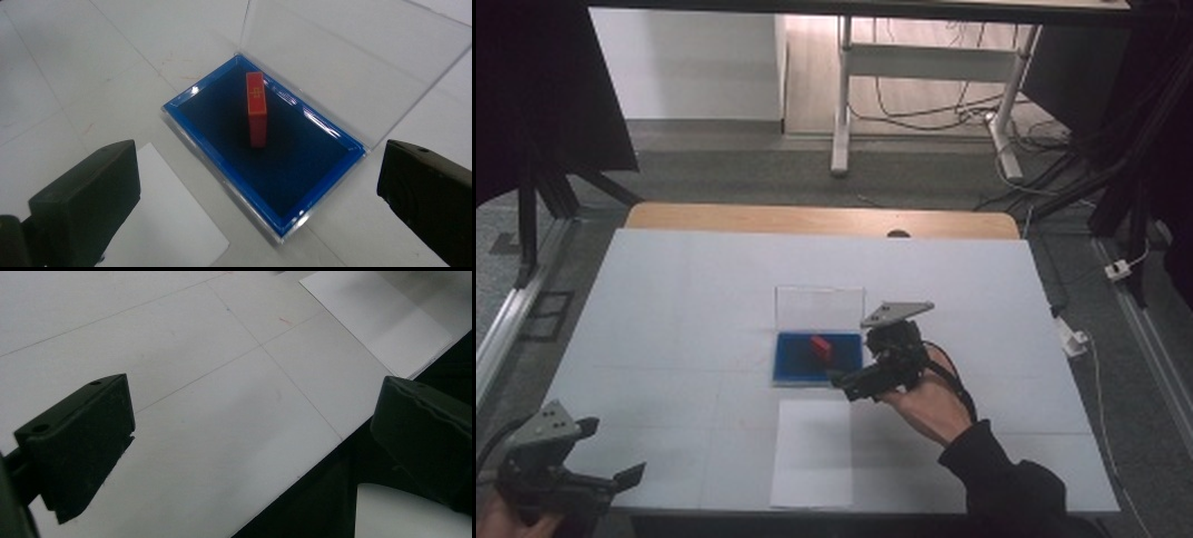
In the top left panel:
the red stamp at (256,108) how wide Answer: roughly 11mm
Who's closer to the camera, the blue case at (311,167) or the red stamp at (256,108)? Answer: the red stamp
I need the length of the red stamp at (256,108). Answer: roughly 51mm
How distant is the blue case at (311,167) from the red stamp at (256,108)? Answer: roughly 57mm
